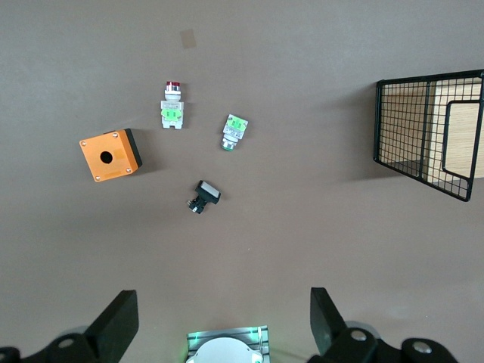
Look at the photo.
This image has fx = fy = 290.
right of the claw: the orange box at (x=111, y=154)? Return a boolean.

False

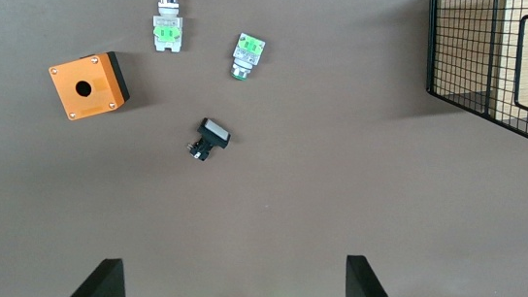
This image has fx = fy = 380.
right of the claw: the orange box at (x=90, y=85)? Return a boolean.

False

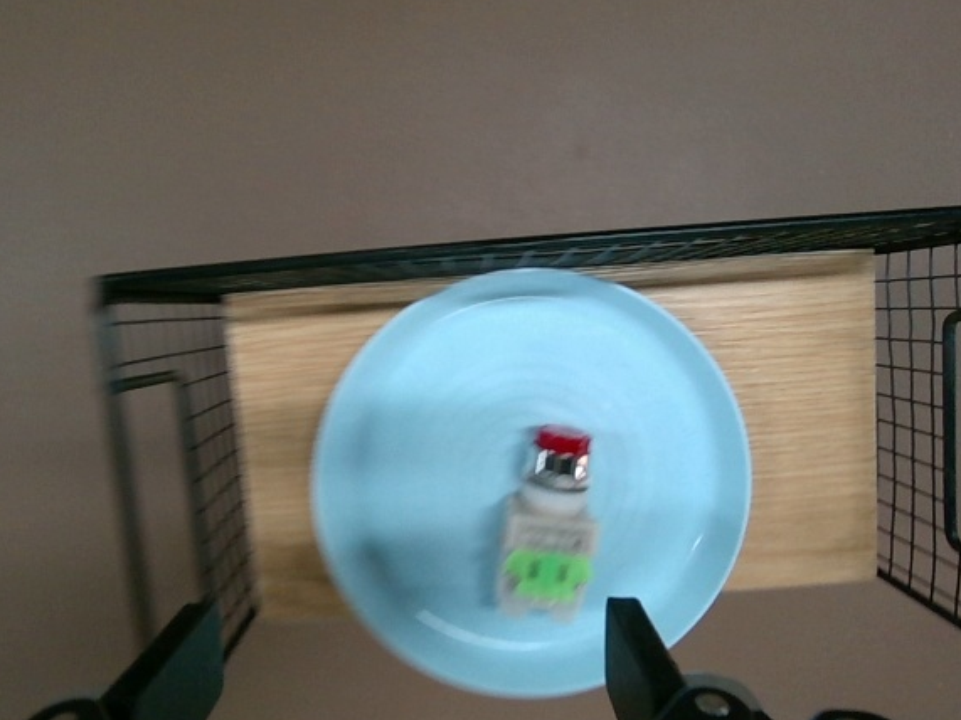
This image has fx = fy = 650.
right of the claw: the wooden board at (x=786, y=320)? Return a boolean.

True

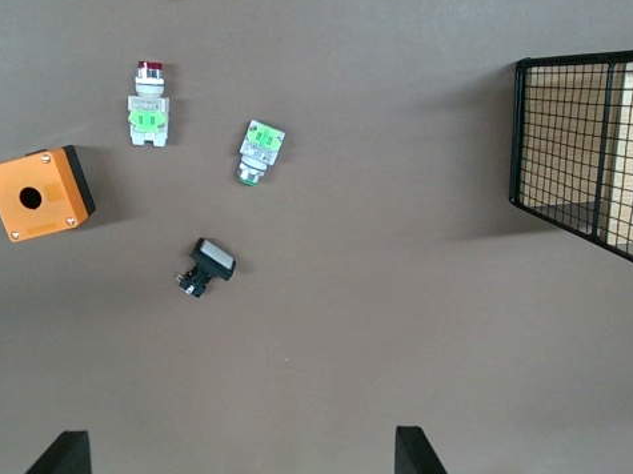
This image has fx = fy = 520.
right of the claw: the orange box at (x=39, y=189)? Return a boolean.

False

